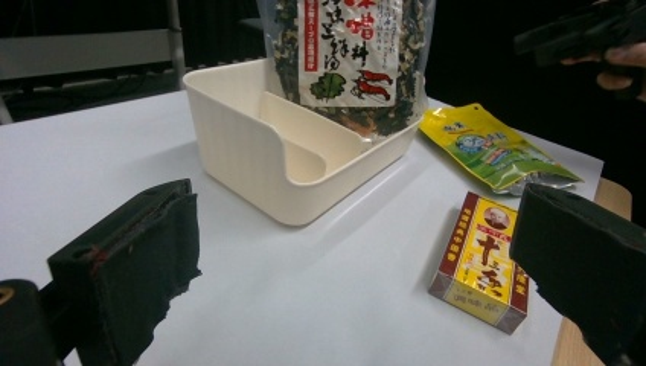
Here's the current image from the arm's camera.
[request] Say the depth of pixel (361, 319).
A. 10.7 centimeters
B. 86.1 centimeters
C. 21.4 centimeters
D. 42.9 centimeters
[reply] C
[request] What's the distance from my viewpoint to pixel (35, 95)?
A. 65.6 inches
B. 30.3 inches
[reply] A
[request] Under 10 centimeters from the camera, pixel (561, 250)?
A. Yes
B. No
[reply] A
